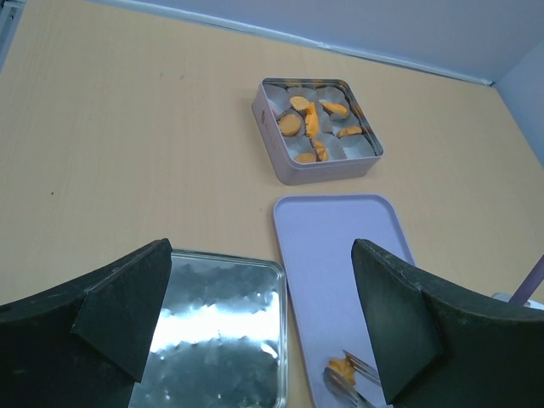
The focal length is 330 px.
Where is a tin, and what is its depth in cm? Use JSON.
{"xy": [314, 172], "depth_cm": 52.1}
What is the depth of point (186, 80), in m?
0.571
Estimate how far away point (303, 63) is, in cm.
69.7
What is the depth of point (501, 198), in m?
0.688
